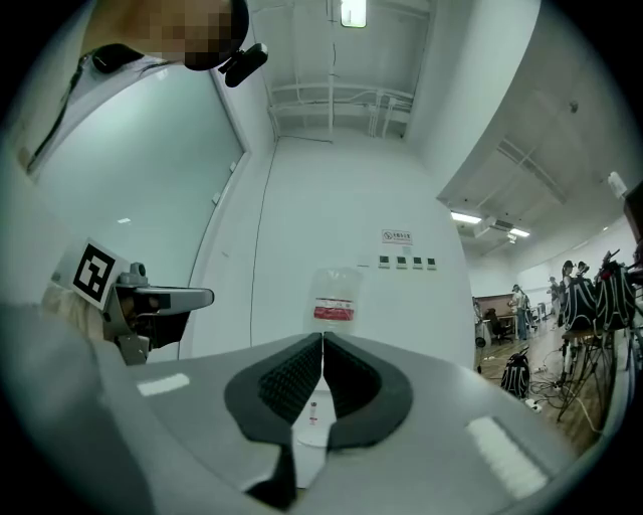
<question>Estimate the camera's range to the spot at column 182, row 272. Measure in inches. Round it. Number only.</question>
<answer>27</answer>
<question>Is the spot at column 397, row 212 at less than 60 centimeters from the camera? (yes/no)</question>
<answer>no</answer>
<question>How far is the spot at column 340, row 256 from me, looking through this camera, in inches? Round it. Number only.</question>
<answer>43</answer>
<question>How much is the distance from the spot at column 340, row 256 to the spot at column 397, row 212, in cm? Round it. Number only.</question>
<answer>68</answer>
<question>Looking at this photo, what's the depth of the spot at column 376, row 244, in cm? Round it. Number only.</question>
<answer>112</answer>
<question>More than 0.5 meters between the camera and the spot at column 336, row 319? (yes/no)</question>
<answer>yes</answer>
